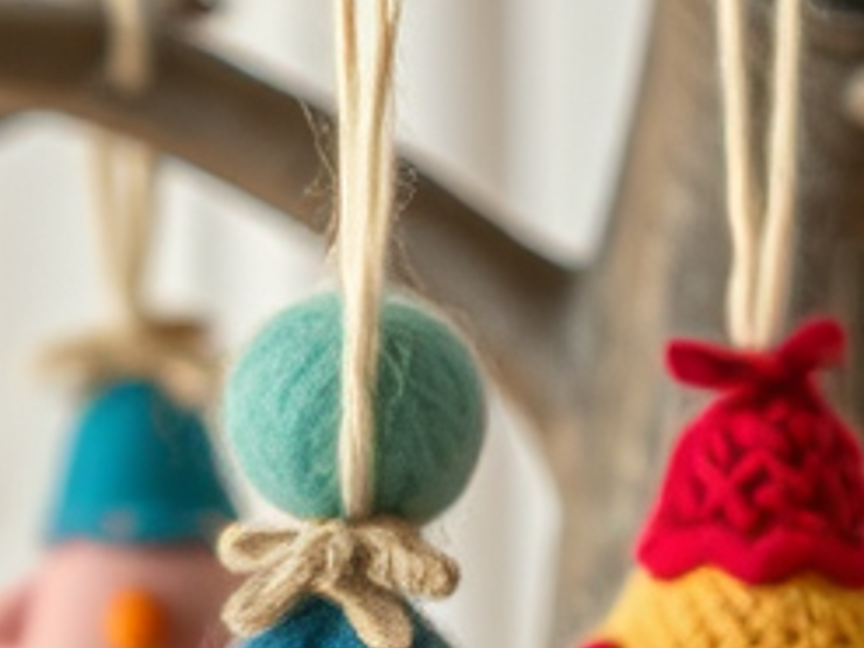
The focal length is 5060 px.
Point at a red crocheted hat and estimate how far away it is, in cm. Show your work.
Location: (764, 471)
Edge pixels: (753, 359), (774, 583)
Apparent size = √((774 − 753)² + (583 − 359)²) = 225 px
Actual size ≈ 2.1 cm
Distance = focal length × actual size ÷ apparent size = 5060 × 2.1 ÷ 225 = 47.2 cm
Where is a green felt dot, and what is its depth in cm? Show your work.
Location: (313, 411)
Edge pixels: (229, 401), (484, 422)
Apparent size = √((484 − 229)² + (422 − 401)²) = 256 px
Actual size ≈ 2.3 cm
Distance = focal length × actual size ÷ apparent size = 5060 × 2.3 ÷ 256 = 45.5 cm
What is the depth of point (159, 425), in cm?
55.0
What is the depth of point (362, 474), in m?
0.441
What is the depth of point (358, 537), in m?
0.440
